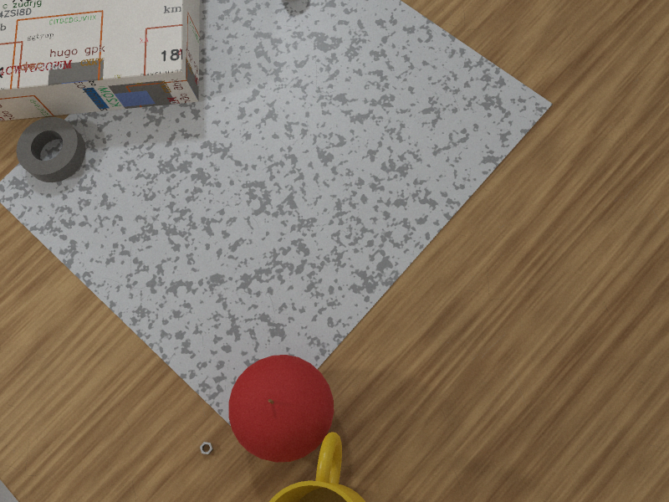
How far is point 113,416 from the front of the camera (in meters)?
0.658

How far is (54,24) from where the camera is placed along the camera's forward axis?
0.721 meters

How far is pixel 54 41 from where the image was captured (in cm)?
71.5

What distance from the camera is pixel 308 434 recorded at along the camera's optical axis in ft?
1.877

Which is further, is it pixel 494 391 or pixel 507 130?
pixel 507 130

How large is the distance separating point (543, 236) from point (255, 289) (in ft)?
0.855

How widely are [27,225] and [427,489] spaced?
44.3 cm

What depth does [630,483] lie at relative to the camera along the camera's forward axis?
1.961 feet

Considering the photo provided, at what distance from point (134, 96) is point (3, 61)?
124 millimetres

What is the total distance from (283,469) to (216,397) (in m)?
0.085

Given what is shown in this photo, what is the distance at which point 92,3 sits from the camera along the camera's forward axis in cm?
72.4

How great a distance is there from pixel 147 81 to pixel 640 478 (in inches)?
21.54

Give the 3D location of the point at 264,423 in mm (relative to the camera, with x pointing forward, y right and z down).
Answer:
(566, -52, 129)

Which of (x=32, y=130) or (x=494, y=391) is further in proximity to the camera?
(x=32, y=130)

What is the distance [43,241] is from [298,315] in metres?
0.257

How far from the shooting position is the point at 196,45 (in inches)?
29.54

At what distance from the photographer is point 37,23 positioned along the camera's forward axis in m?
0.724

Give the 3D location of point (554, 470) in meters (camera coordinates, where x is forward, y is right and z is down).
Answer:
(0.606, 0.177, 0.176)

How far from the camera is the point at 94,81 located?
699 millimetres

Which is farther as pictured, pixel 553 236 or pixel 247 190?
pixel 247 190

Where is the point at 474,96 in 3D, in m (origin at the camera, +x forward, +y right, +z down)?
(0.714, 0.133, -0.146)
